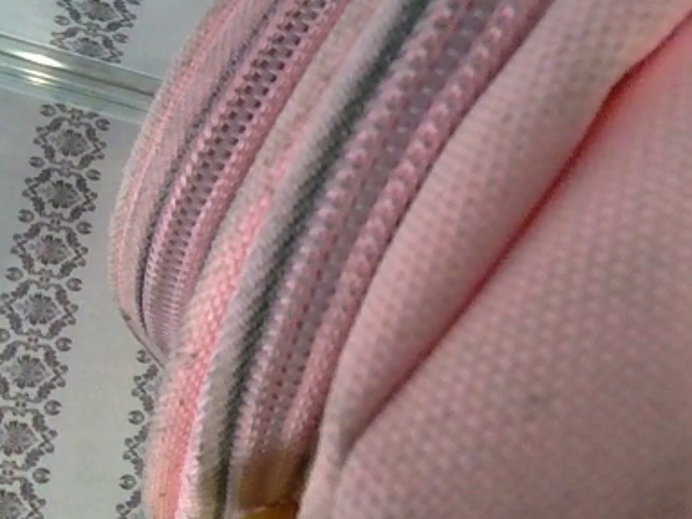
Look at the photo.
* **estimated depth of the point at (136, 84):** 75 cm.
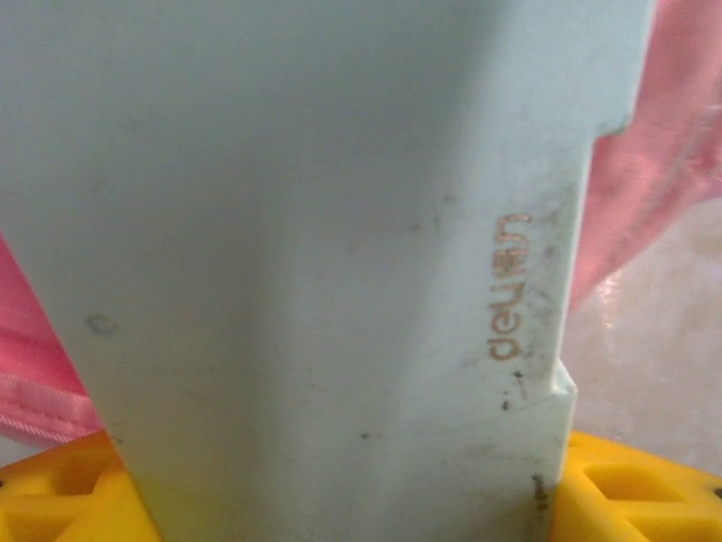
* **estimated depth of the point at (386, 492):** 6 cm.
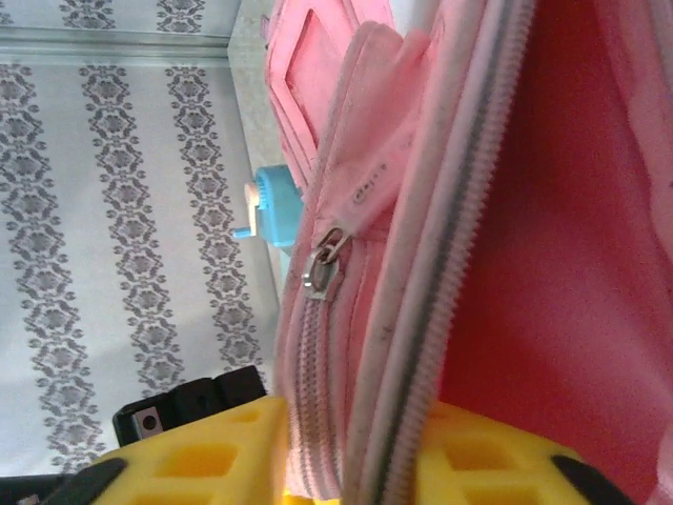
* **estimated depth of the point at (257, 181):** 44 cm.
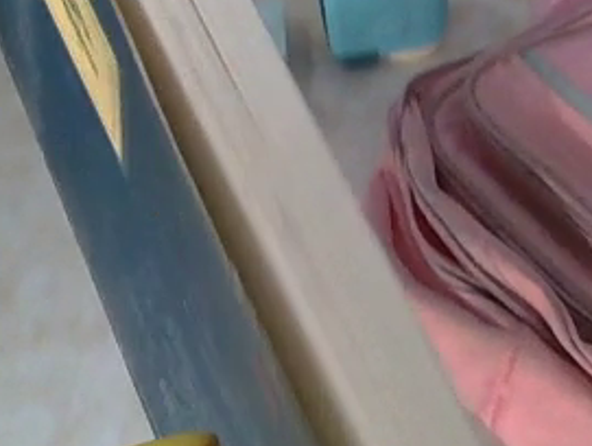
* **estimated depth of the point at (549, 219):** 38 cm.
